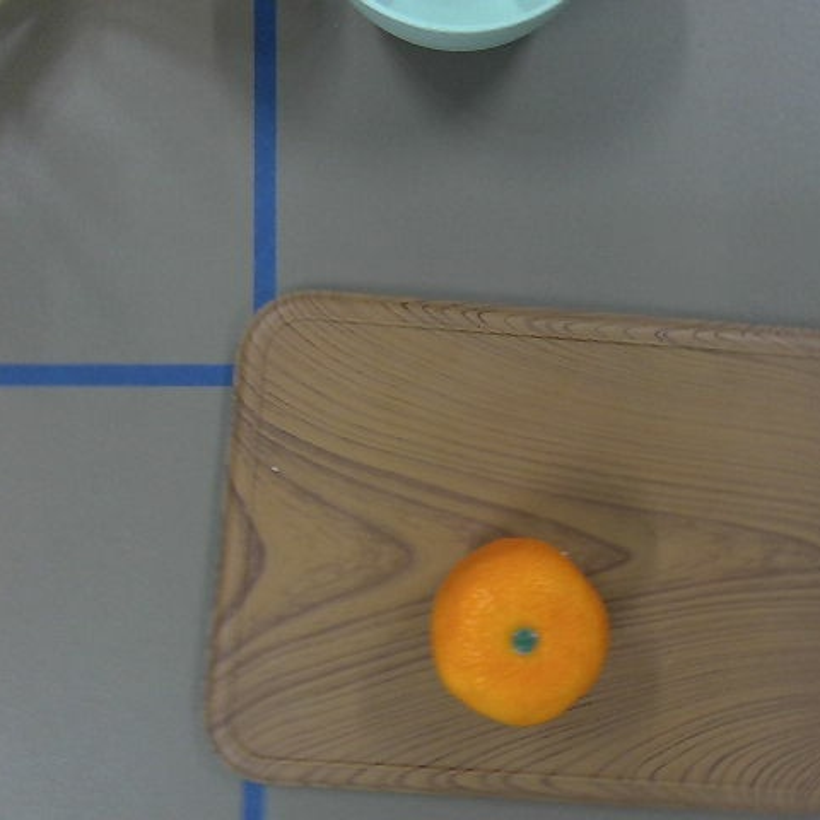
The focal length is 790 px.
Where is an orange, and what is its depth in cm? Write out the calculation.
Position in the image: (520, 622)
Endpoints: (453, 568), (581, 696)
Size in the image = sqrt((581 - 453)^2 + (696 - 568)^2) = 181 px
Actual size: about 7.1 cm
Depth = focal length * actual size / size in the image = 790 * 7.1 / 181 = 31.0 cm
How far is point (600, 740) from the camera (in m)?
0.358
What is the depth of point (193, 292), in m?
0.363
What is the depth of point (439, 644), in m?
0.317
